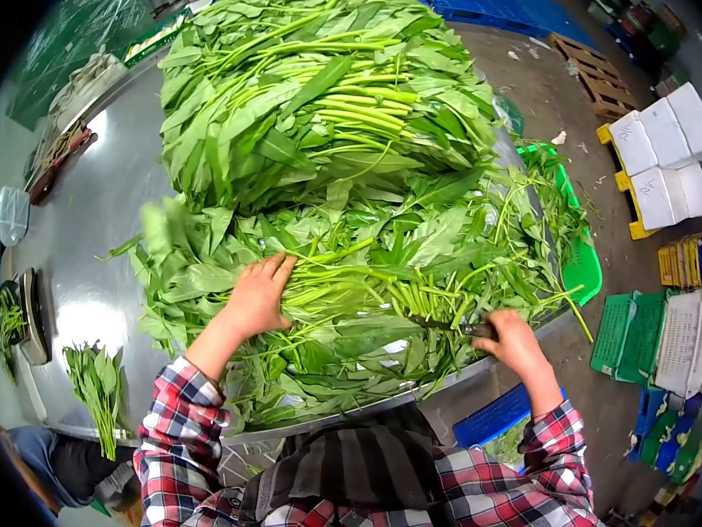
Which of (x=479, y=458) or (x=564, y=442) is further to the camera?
(x=564, y=442)

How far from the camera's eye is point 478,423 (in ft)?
3.362

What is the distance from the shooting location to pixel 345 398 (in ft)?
1.336

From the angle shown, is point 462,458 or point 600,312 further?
point 600,312

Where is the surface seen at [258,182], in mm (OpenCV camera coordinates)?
(-121, -103, 325)

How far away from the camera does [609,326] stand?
1037mm

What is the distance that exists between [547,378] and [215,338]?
45.5 centimetres

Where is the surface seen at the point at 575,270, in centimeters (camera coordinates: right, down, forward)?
(120.3, 3.7, 108.4)

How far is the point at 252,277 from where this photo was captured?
1.242 ft

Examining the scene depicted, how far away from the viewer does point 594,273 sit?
0.943m

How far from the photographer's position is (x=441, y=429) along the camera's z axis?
3.749 feet

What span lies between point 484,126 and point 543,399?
0.395 m

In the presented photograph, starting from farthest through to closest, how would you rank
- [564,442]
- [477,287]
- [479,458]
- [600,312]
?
[600,312]
[477,287]
[564,442]
[479,458]

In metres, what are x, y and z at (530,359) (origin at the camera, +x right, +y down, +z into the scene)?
(0.260, 0.143, 0.313)

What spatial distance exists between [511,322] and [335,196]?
33.4 cm

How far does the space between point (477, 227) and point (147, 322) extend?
2.189 feet

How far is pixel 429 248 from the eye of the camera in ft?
1.359

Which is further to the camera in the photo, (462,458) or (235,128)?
(235,128)

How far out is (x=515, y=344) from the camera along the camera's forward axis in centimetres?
33.6

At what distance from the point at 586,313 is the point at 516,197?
1.248m

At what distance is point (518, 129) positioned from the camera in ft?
2.714

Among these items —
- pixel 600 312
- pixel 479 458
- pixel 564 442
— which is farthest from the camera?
pixel 600 312

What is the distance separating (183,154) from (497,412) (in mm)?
1437
